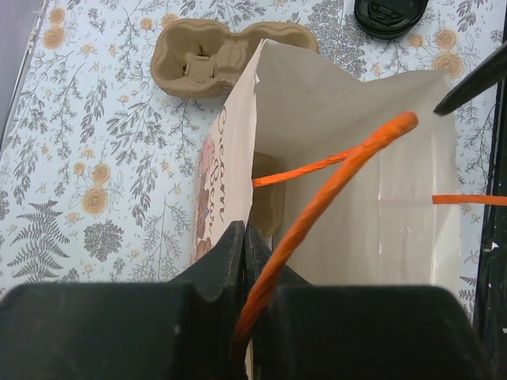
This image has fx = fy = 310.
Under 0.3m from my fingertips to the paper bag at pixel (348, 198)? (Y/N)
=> Y
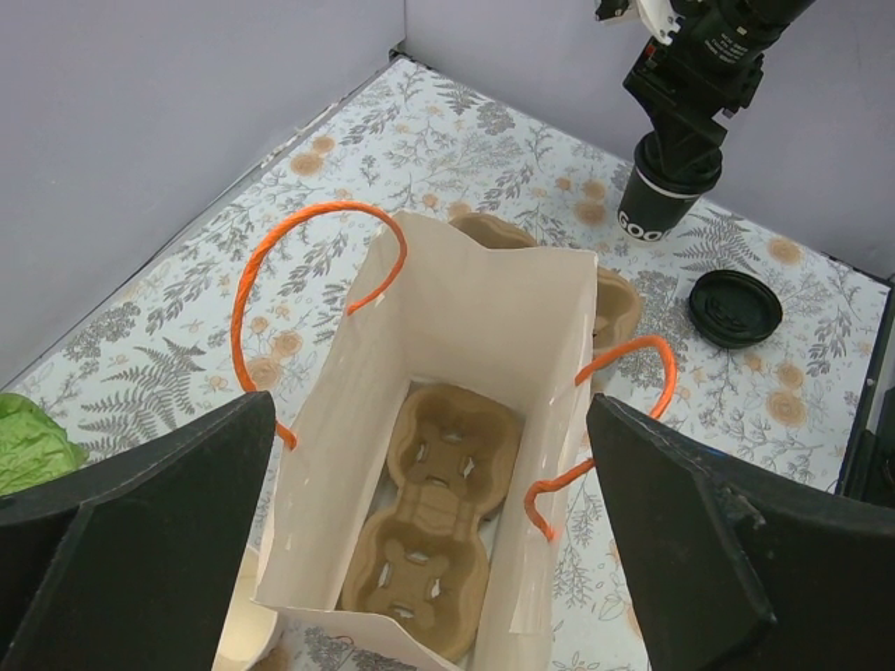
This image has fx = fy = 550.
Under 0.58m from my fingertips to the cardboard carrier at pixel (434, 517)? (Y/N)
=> Y
